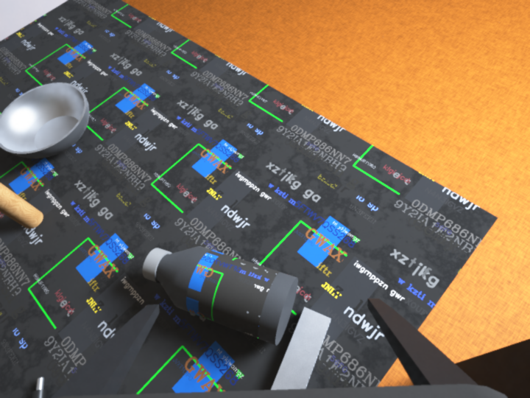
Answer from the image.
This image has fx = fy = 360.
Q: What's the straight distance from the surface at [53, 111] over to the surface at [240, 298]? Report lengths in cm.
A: 39.4
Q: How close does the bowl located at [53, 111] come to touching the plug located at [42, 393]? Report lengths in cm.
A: 24.4
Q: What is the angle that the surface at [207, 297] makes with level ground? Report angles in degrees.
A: 34
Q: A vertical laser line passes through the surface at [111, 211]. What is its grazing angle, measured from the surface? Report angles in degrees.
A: 90
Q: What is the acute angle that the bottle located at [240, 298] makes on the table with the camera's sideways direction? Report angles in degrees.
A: 21
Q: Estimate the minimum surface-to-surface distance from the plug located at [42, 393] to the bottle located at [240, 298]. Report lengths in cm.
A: 12.3
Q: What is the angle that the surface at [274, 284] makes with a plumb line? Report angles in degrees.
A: 66
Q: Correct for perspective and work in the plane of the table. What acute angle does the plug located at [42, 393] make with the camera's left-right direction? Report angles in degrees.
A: 78
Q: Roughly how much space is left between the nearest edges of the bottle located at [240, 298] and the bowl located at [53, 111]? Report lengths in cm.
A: 19.6
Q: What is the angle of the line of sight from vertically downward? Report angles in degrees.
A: 31
